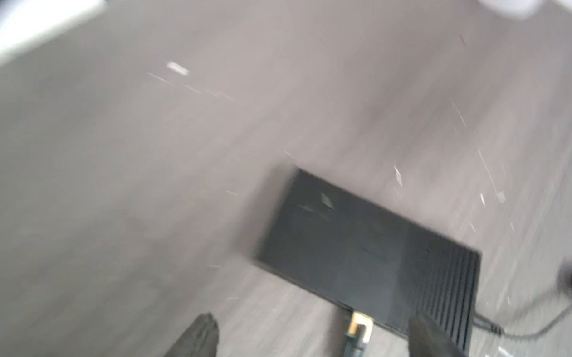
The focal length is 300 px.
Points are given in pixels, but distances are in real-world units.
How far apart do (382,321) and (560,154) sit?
0.768 ft

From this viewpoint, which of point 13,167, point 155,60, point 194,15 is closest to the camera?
point 13,167

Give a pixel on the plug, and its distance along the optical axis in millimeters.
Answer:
[359, 326], 189 millimeters

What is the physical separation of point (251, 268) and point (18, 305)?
0.469ft

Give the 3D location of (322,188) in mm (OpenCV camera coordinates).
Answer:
(27, 6, 215)

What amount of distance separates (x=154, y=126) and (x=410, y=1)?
298 mm

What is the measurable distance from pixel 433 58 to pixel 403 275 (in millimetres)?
214

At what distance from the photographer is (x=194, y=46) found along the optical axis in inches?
11.36

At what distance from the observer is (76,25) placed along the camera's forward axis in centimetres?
29.2

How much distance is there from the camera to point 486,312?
0.704ft

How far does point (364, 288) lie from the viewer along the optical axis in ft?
0.636

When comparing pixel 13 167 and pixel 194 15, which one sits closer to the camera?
pixel 13 167

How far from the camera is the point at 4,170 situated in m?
0.239

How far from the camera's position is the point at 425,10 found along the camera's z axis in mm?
322

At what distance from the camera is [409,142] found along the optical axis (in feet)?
0.853

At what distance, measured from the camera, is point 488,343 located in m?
0.208

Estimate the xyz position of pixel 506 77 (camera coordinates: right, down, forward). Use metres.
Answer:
(0.228, -0.098, 0.293)

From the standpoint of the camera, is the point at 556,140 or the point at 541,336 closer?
the point at 541,336
